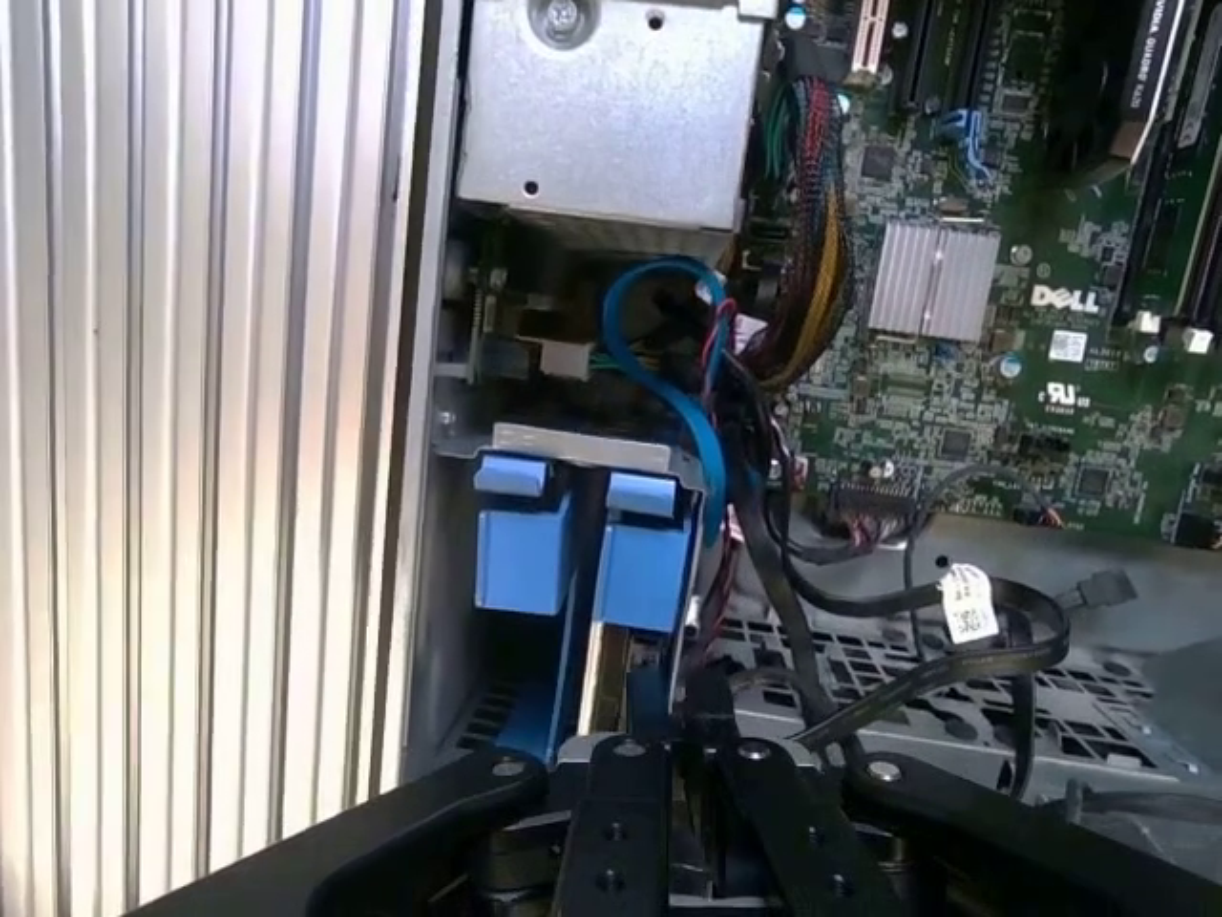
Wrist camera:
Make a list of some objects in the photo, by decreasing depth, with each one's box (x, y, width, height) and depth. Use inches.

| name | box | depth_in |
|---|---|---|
| corrugated metal panel | [0, 0, 409, 917] | 13.6 |
| black cable | [727, 451, 342, 298] | 12.7 |
| black cable | [766, 493, 110, 72] | 12.4 |
| green motherboard | [785, 0, 437, 548] | 11.8 |
| black cable | [997, 613, 40, 187] | 9.7 |
| black cable | [722, 353, 67, 127] | 9.3 |
| multicolored wire bundle | [745, 78, 110, 314] | 8.8 |
| black cable | [1039, 781, 183, 46] | 8.4 |
| silver metal power supply | [458, 0, 317, 256] | 6.4 |

